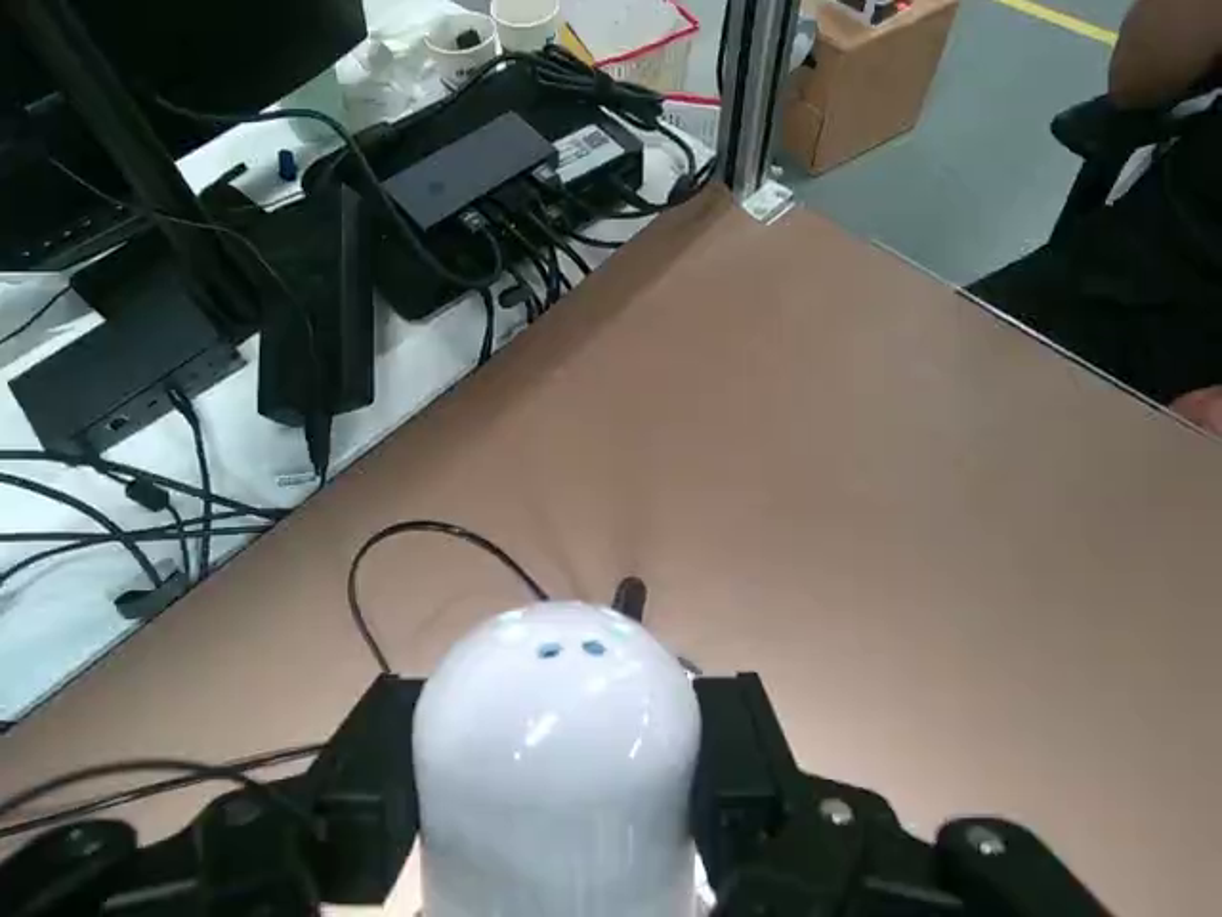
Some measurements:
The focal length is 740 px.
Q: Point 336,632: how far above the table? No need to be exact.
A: 0 centimeters
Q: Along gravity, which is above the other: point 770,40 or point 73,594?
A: point 770,40
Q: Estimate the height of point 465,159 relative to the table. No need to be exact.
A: 7 centimeters
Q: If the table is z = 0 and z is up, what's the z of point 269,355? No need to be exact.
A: 4 centimeters
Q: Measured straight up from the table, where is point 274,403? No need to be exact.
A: 3 centimeters
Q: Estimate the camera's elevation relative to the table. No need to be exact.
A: 47 centimeters
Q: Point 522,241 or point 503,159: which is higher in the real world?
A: point 503,159
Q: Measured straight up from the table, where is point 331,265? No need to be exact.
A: 7 centimeters
